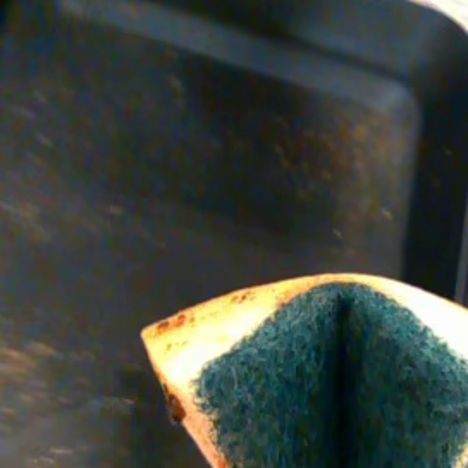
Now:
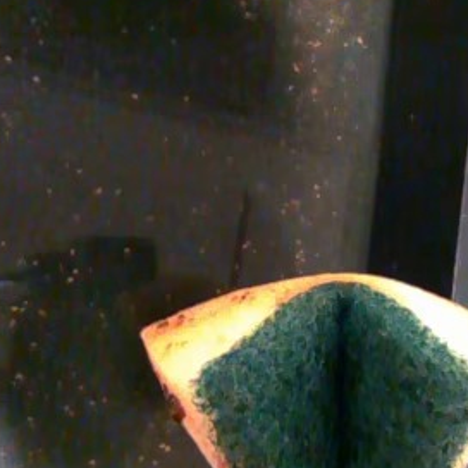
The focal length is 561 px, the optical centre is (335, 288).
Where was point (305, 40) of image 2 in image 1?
[346, 215]
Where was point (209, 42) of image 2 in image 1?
[277, 217]
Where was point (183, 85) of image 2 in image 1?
[257, 247]
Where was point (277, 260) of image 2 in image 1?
hidden
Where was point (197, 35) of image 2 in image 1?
[269, 213]
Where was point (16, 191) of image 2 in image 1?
[139, 318]
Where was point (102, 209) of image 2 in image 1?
hidden
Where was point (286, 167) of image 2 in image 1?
hidden
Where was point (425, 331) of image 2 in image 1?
on the gripper
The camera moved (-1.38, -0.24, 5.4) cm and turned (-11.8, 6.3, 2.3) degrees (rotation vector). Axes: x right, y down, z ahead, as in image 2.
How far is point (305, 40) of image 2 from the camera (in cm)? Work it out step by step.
Match in image 1: (346, 215)
Lens distortion: small
Without the rotation = (346, 215) rotated by (11.8, -6.3, -2.3) degrees = (277, 93)
Shift in y = 93 - 40 = 53 px
Pixels from centre = 93 - 288 = -195 px
Depth = (focal length * move down - pixels from centre * move ahead) / shift = (561 * (-0.24) - (-195) * 5.4) / 53 = (-134.64 - (-1053)) / 53 = 918.36 / 53 = 17.3 cm
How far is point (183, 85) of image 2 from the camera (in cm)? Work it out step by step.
Match in image 1: (257, 247)
Lens distortion: small
Without the rotation = (257, 247) rotated by (11.8, -6.3, -2.3) degrees = (184, 130)
Shift in y = 130 - 85 = 45 px
Pixels from centre = 130 - 288 = -158 px
Depth = (focal length * move down - pixels from centre * move ahead) / shift = (561 * (-0.24) - (-158) * 5.4) / 45 = (-134.64 - (-853.2)) / 45 = 718.56 / 45 = 16.0 cm
